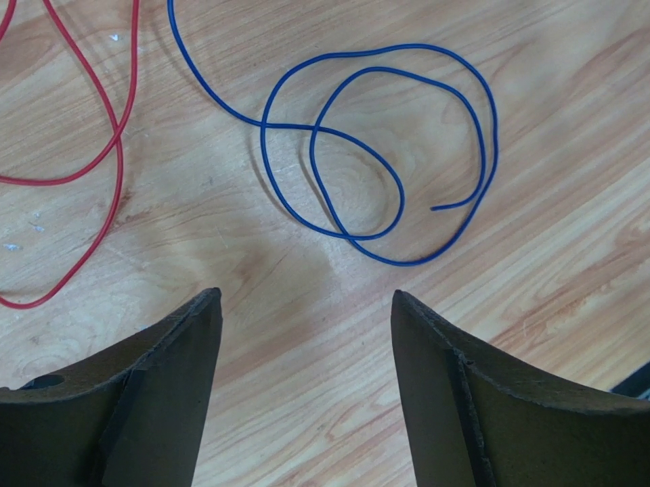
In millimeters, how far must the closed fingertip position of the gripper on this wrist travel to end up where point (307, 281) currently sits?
37

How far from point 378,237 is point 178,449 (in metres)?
0.117

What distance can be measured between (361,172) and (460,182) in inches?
1.88

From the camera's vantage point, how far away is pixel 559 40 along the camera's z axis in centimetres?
20.5

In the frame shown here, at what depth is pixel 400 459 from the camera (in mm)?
211

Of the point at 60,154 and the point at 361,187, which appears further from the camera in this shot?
the point at 361,187

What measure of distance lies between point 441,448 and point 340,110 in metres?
0.132

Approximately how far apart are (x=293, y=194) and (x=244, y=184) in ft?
0.066

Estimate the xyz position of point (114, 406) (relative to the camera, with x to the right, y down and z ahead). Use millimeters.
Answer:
(-32, 25, 65)

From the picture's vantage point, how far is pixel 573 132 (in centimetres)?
21.5

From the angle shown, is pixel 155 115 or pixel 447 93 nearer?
pixel 155 115

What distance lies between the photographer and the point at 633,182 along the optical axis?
9.03 inches

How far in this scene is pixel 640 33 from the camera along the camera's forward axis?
0.218 metres

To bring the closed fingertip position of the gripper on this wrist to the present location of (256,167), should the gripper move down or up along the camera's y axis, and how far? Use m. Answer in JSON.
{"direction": "up", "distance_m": 0.050}

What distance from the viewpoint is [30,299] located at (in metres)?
0.155

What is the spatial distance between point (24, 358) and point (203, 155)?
0.330ft

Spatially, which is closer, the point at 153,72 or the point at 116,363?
the point at 116,363

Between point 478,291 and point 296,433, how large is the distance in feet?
0.350

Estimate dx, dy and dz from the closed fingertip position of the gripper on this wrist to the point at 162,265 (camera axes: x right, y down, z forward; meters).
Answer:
(-0.056, -0.012, 0.018)

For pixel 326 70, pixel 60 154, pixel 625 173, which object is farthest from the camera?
pixel 625 173

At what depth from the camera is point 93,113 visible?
0.503ft

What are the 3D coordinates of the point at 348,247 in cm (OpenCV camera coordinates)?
(1.0, 0.2, 18.9)

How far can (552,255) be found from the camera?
8.69 inches

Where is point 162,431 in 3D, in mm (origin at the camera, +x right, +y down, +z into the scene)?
(-33, 38, 86)

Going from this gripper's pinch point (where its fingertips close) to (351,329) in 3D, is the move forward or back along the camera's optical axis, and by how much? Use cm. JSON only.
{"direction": "forward", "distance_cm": 4.5}

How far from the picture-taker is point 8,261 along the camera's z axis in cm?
15.1

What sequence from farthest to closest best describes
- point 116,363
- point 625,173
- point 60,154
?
1. point 625,173
2. point 60,154
3. point 116,363
